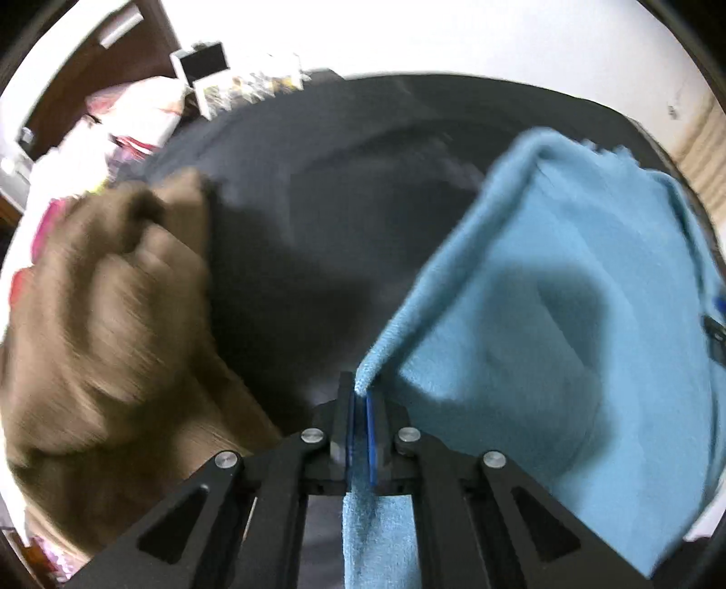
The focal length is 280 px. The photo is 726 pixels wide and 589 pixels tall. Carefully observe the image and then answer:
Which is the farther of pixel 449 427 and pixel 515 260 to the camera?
pixel 515 260

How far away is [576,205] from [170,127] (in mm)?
940

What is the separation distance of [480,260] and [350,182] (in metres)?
0.128

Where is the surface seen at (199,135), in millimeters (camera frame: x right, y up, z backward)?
(-212, 234, -277)

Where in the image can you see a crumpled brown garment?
(105,317)

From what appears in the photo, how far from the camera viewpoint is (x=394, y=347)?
116mm

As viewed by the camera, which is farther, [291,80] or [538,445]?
[291,80]

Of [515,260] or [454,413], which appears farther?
[515,260]

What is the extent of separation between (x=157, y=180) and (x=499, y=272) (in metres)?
0.387

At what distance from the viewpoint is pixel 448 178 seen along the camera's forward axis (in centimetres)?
20.4

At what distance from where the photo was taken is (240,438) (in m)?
0.121

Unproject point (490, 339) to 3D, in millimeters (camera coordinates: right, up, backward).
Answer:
(67, -15, -128)

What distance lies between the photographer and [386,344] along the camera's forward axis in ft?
0.371

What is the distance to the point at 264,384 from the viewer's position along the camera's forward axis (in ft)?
0.546

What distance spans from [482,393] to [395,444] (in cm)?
6.7

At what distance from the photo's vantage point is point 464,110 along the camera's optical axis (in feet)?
0.781

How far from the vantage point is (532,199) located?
0.505 feet

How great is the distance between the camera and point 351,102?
10.23 inches
